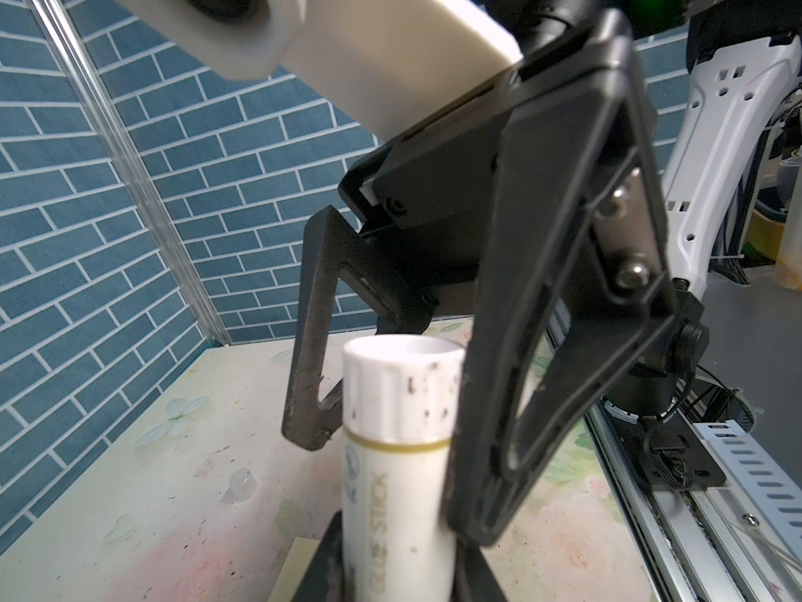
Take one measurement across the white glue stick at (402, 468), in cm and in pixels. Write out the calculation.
Actual size ≈ 2.0 cm
Endpoints: (344, 467), (446, 469)
Size in the image = sqrt((446 - 344)^2 + (469 - 467)^2) = 102 px
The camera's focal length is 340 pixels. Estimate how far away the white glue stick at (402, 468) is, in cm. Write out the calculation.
Depth = focal length * actual size / size in the image = 340 * 2.0 / 102 = 6.7 cm
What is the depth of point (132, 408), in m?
0.615
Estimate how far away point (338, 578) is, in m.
0.070
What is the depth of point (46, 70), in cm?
53.3
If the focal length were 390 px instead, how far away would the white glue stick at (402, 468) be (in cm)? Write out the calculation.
Depth = focal length * actual size / size in the image = 390 * 2.0 / 102 = 7.6 cm
